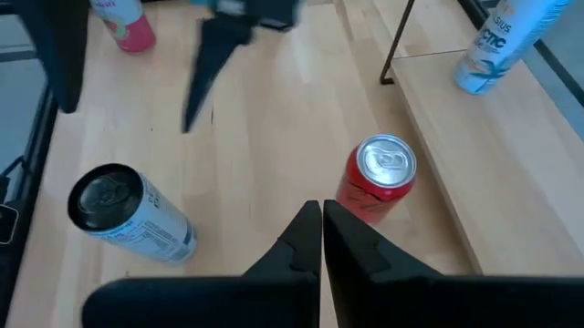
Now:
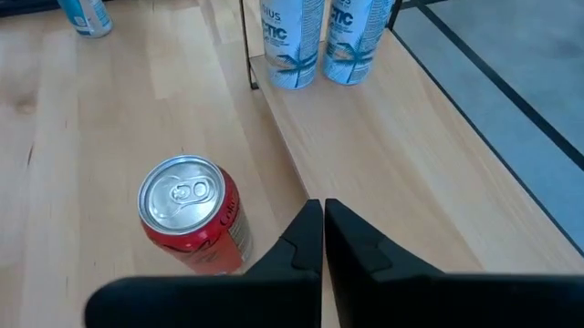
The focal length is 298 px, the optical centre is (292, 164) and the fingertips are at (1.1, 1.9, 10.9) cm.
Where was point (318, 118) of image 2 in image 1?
[448, 118]
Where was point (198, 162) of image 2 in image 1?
[394, 141]
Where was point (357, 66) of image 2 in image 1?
[490, 80]
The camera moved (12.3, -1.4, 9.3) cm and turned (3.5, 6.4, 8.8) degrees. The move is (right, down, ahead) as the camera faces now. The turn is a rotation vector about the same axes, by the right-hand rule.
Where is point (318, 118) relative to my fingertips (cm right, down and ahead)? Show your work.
Same point in image 1: (448, 118)
Lens distortion: small
With the camera's turn undone = (448, 118) rotated by (-3.5, -6.4, -8.8) degrees = (400, 119)
Disparity in x = 400 - 318 = 82 px
Pixels from centre = 400 - 292 = 108 px
Depth = (focal length * move right - pixels from centre * move ahead) / disparity = (298 * 12.3 - 108 * 9.3) / 82 = (3665.4 - 1004.4) / 82 = 2661 / 82 = 32.5 cm
Right of the camera = (x - centre x) * depth / focal length = (318 - 292) * 32.5 / 298 = 2.8 cm
Down from the camera = (y - centre y) * depth / focal length = (118 - 164) * 32.5 / 298 = -5.0 cm
Offset = (right, down, depth) - fingertips = (2.8, -5.0, 32.5) - (1.1, 1.9, 10.9) = (1.7, -6.9, 21.6) cm
Between the fingers? no
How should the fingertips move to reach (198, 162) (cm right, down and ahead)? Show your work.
Same point in image 1: (394, 141)
Lens distortion: small
With the camera's turn undone = (394, 141) rotated by (-3.5, -6.4, -8.8) degrees = (355, 147)
Disparity in x = 355 - 198 = 157 px
Pixels from centre = 355 - 292 = 63 px
Depth = (focal length * move right - pixels from centre * move ahead) / disparity = (298 * 12.3 - 63 * 9.3) / 157 = (3665.4 - 585.9) / 157 = 3079.5 / 157 = 19.6 cm
Right of the camera = (x - centre x) * depth / focal length = (198 - 292) * 19.6 / 298 = -6.2 cm
Down from the camera = (y - centre y) * depth / focal length = (162 - 164) * 19.6 / 298 = -0.1 cm
Offset = (right, down, depth) - fingertips = (-6.2, -0.1, 19.6) - (1.1, 1.9, 10.9) = (-7.3, -2.0, 8.7) cm
Between the fingers? no
